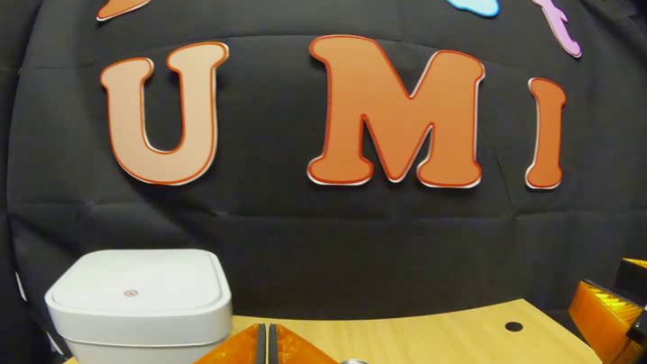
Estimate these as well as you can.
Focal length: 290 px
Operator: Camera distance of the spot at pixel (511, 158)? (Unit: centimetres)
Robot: 58.1
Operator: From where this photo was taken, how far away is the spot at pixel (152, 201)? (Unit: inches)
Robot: 22.6
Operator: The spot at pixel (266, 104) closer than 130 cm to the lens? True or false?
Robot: true
